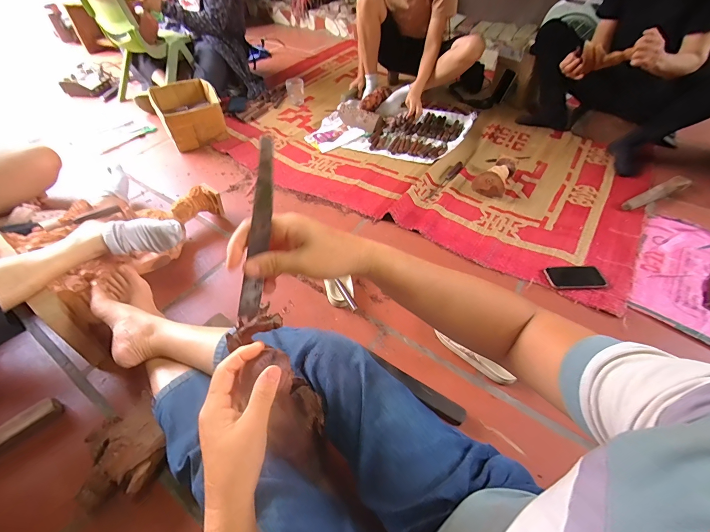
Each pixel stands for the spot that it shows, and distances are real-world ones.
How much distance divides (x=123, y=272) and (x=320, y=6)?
8.079 ft

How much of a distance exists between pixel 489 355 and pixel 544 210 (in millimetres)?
927

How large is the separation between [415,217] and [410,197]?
8.8 centimetres

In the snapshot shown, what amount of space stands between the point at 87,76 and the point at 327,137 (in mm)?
1321

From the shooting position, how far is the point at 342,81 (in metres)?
1.784

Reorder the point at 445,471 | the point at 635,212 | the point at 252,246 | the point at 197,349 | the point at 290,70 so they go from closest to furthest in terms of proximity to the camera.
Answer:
1. the point at 252,246
2. the point at 445,471
3. the point at 197,349
4. the point at 635,212
5. the point at 290,70

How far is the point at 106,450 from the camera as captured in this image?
1.830 feet

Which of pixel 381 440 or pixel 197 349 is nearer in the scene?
pixel 381 440

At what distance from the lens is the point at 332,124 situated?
1.410 m

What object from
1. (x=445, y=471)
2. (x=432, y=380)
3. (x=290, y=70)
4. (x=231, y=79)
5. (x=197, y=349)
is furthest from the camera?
(x=290, y=70)

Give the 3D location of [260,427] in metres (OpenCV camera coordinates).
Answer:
(-0.085, 0.146, 0.283)

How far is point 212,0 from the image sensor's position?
1393 mm

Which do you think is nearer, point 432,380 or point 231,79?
point 432,380

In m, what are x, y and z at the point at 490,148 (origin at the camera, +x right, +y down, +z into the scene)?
(0.575, -0.500, 1.325)

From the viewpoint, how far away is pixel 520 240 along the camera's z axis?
3.223ft

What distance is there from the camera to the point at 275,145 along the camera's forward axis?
4.393ft

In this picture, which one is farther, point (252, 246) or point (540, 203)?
point (540, 203)

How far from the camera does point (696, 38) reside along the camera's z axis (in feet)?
2.992

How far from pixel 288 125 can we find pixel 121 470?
1377 millimetres

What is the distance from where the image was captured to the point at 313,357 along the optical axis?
482 mm

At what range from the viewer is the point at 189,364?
58.0cm

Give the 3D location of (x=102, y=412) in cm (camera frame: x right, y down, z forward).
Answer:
(-54.8, 31.8, 67.7)

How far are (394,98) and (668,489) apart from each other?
5.263ft
